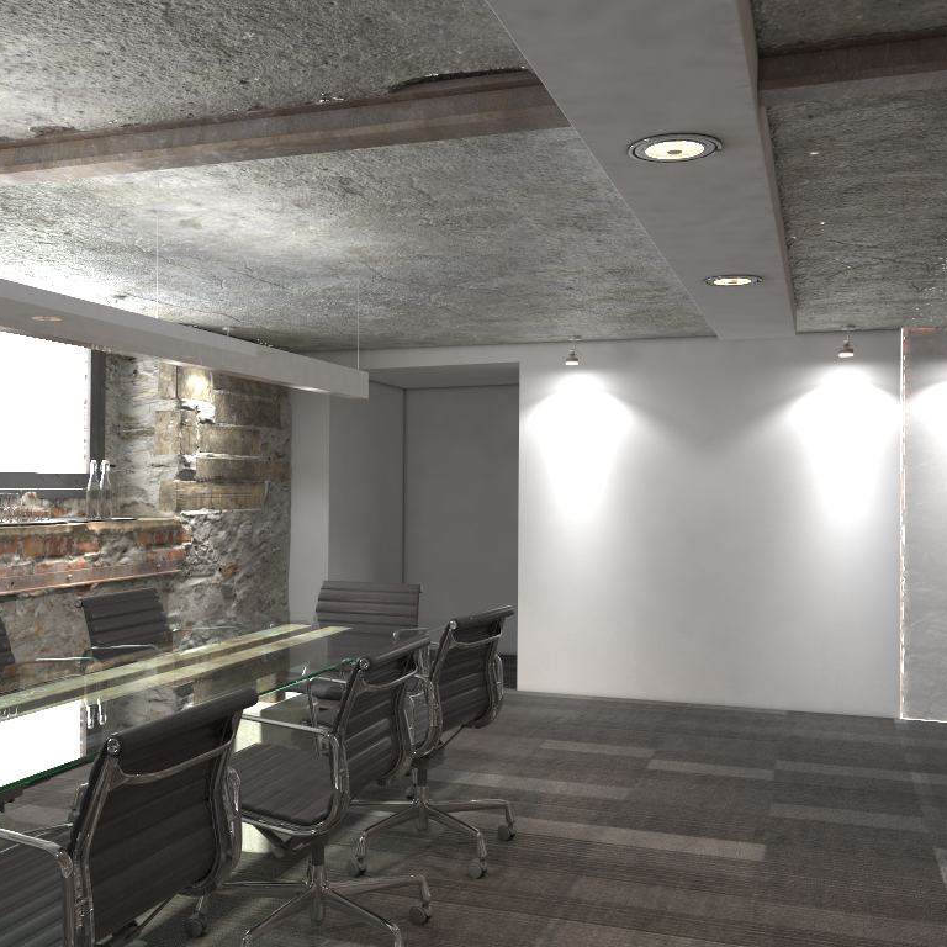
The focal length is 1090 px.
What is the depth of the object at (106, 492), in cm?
553.8
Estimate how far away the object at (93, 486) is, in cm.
545.0
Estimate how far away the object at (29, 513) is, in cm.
508.3
